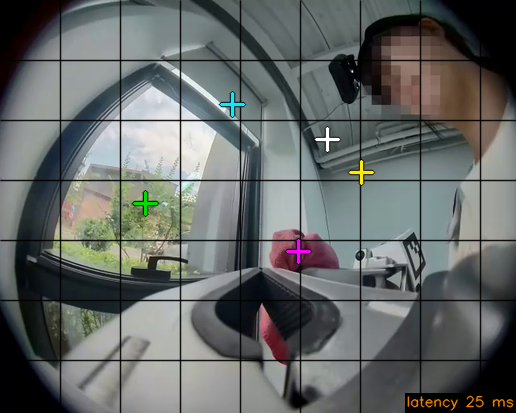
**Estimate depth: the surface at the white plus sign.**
5.5 ft

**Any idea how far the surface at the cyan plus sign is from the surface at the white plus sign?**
5.7 ft

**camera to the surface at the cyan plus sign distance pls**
2.0 ft

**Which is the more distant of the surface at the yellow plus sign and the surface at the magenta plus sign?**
the surface at the yellow plus sign

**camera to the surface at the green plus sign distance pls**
5.6 ft

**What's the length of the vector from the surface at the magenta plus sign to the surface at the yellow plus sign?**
7.4 ft

